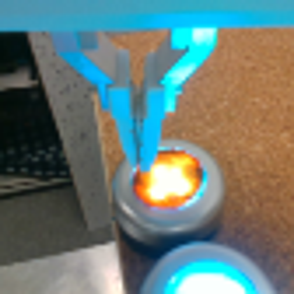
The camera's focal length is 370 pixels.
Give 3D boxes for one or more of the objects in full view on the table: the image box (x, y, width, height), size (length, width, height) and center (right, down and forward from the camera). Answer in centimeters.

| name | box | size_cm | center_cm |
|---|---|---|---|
| round gray light | [112, 140, 112, 108] | [6.6, 5.9, 3.9] | [1.4, 3.5, 22.6] |

